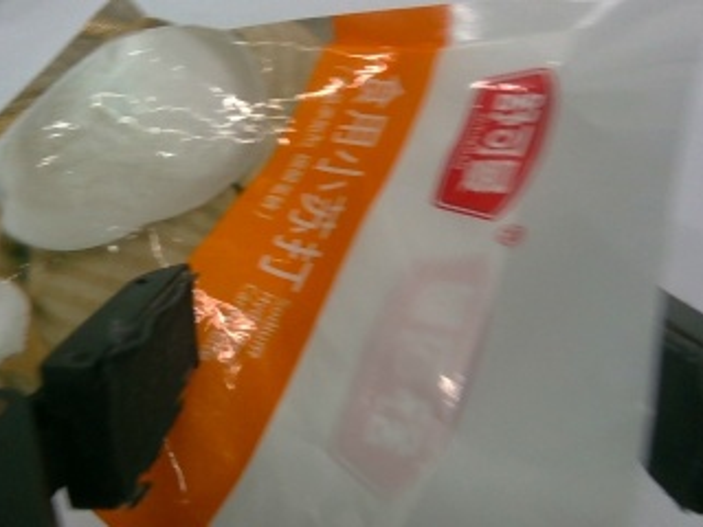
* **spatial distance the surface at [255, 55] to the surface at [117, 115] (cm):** 4.4
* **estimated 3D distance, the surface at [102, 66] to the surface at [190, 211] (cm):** 6.5
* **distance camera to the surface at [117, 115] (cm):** 13.4
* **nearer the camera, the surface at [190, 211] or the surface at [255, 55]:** surface at [190, 211]
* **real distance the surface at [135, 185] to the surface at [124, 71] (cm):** 4.4
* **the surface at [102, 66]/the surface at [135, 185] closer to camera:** surface at [135, 185]
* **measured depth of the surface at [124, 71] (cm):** 14.3
